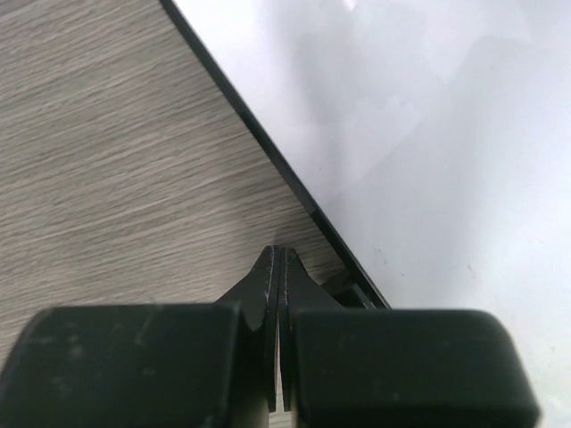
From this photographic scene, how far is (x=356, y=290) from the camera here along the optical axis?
14.9cm

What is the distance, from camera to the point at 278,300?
0.294 feet

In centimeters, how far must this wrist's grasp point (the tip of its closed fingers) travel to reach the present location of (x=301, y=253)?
0.9

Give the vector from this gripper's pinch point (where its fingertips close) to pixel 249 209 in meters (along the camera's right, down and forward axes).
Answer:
(-0.013, -0.020, 0.002)

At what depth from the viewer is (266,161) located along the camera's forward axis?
0.146 m

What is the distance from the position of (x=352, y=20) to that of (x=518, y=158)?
0.268ft

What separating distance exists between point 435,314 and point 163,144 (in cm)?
14.1

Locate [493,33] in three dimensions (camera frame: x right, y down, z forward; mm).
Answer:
(75, -65, 125)

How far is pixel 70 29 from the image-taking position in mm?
148

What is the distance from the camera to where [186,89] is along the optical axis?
0.477 feet

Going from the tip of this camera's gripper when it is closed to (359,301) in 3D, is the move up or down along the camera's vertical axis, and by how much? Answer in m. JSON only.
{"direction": "down", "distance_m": 0.019}

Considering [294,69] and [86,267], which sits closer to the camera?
[294,69]

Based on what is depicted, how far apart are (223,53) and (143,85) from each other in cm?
3.8

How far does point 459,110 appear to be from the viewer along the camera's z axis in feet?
0.431

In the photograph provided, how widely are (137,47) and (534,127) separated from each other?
0.525 feet

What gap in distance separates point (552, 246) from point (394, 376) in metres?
0.142

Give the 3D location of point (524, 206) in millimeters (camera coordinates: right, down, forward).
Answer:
(93, -3, 135)

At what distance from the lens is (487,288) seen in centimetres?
14.5

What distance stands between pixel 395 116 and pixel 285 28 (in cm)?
5.5

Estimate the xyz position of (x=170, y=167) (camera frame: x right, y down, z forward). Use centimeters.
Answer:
(-5.1, -2.0, 15.3)

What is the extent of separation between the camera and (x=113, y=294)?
6.67 inches

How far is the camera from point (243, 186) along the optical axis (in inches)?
5.90

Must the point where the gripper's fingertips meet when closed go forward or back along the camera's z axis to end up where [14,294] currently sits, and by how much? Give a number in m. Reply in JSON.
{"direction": "forward", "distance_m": 0.029}

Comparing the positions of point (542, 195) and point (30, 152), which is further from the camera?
point (30, 152)

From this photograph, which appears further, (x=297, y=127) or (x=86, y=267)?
(x=86, y=267)
